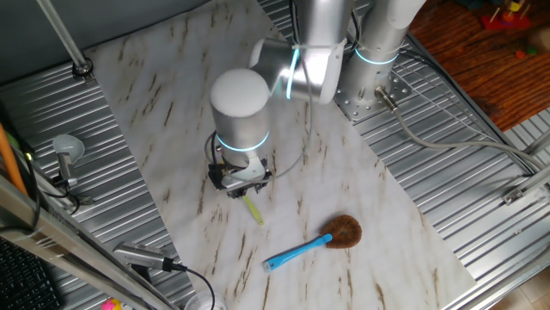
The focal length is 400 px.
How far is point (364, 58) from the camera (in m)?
1.084
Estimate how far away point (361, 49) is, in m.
1.074
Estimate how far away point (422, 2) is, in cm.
92.2
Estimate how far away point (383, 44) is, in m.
1.018
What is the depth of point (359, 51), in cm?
108.6
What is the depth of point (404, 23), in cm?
96.4
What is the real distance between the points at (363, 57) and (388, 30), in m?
0.123
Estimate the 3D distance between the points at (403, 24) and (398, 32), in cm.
2.4
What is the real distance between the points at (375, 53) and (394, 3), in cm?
18.3
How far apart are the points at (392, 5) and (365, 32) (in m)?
0.134
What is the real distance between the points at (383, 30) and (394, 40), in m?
0.046
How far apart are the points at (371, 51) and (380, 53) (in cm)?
2.4
